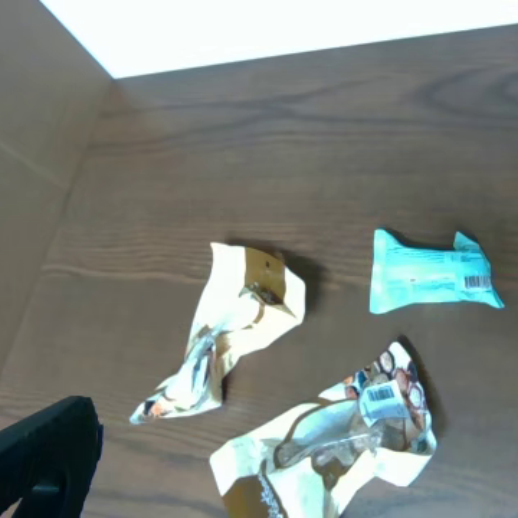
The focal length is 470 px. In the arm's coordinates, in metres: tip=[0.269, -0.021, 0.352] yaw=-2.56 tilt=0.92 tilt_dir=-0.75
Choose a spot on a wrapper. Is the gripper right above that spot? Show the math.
Wrapper: pixel (251, 304)
Where the gripper would land: (437, 460)
Error right in the picture ≈ -0.169 m
Error up in the picture ≈ 0.145 m
Picture right, in the arm's axes = (cos(yaw), sin(yaw)) = (cos(-2.56), sin(-2.56)) = (-0.836, -0.549)
Picture up, in the arm's axes = (-sin(yaw), cos(yaw)) = (0.549, -0.836)
Move = error right * picture right + error up * picture up = -0.169 * (-0.836, -0.549) + 0.145 * (0.549, -0.836) = (0.221, -0.028) m
Target = tip + move = (0.269, -0.021) + (0.221, -0.028) = (0.490, -0.049) m
Length of the move = sqrt(0.221^2 + (-0.028)^2) = 0.223 m
Lined up (within 0.02 m)? 0.223 >= 0.02, so no
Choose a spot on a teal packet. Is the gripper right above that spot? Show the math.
Teal packet: pixel (420, 275)
Where the gripper would land: (437, 460)
Error right in the picture ≈ 0.001 m
Error up in the picture ≈ 0.160 m
Picture right, in the arm's axes = (cos(yaw), sin(yaw)) = (cos(-2.56), sin(-2.56)) = (-0.836, -0.549)
Picture up, in the arm's axes = (-sin(yaw), cos(yaw)) = (0.549, -0.836)
Move = error right * picture right + error up * picture up = 0.001 * (-0.836, -0.549) + 0.160 * (0.549, -0.836) = (0.087, -0.134) m
Target = tip + move = (0.269, -0.021) + (0.087, -0.134) = (0.356, -0.155) m
Length of the move = sqrt(0.087^2 + (-0.134)^2) = 0.160 m
Lined up (within 0.02 m)? 0.160 >= 0.02, so no
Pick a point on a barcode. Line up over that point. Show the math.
Barcode: pixel (478, 281)
Where the gripper would land: (437, 460)
Error right in the picture ≈ 0.052 m
Error up in the picture ≈ 0.150 m
Picture right, in the arm's axes = (cos(yaw), sin(yaw)) = (cos(-2.56), sin(-2.56)) = (-0.836, -0.549)
Picture up, in the arm's axes = (-sin(yaw), cos(yaw)) = (0.549, -0.836)
Move = error right * picture right + error up * picture up = 0.052 * (-0.836, -0.549) + 0.150 * (0.549, -0.836) = (0.039, -0.154) m
Target = tip + move = (0.269, -0.021) + (0.039, -0.154) = (0.308, -0.175) m
Length of the move = sqrt(0.039^2 + (-0.154)^2) = 0.159 m
Lined up before the move (within 0.02 m)? 0.159 >= 0.02, so no
